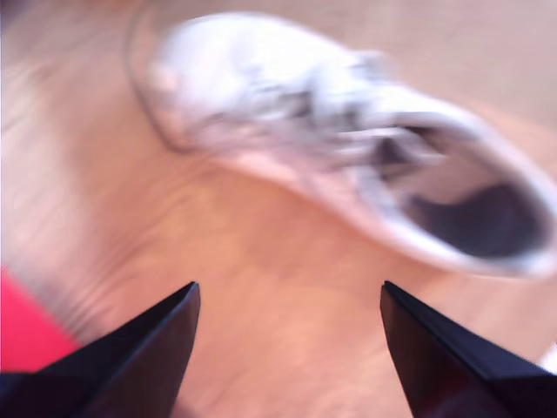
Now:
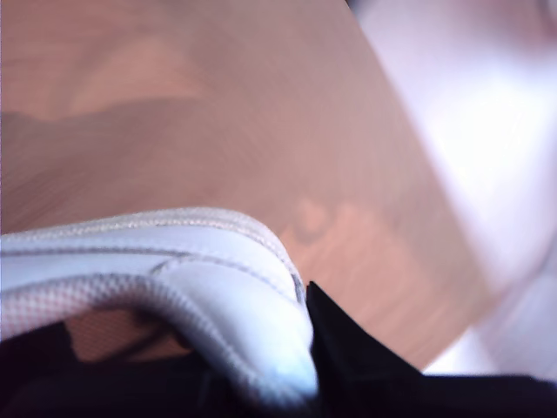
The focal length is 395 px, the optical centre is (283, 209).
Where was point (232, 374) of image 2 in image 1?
on the gripper
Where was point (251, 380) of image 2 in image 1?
moved
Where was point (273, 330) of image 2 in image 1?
moved
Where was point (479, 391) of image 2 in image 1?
on the gripper
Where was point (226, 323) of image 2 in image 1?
moved
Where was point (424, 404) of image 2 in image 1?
on the gripper
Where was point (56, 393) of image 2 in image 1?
on the gripper
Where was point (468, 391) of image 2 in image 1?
on the gripper
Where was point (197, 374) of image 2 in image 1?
on the gripper
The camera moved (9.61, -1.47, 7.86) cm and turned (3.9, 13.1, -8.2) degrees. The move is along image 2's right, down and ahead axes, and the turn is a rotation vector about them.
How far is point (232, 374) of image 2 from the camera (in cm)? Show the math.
In image 1: it moves with the camera, so can't triangulate
Depth ≈ 7.5 cm
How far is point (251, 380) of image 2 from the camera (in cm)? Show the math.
In image 1: it moved, so can't triangulate
Depth ≈ 7.4 cm
